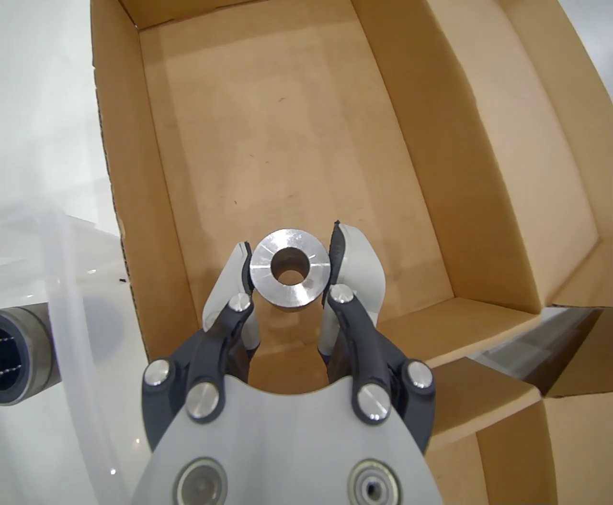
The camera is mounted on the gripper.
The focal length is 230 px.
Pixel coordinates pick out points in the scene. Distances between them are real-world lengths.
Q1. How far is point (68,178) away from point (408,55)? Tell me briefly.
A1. I'd say 287 millimeters.

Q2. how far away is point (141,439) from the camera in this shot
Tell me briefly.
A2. It's roughly 165 millimeters from the lens.

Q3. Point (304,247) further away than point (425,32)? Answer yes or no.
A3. no

